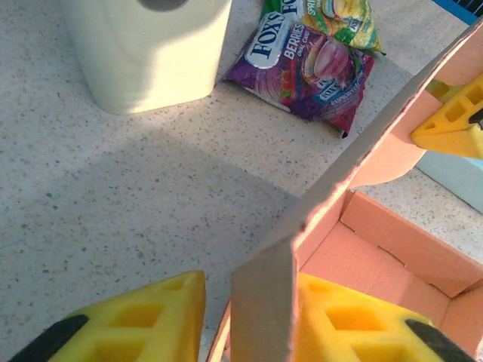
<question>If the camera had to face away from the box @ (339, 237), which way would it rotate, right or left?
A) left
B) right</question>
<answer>A)</answer>
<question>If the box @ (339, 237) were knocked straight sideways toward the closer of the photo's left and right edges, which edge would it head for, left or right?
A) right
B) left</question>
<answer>A)</answer>
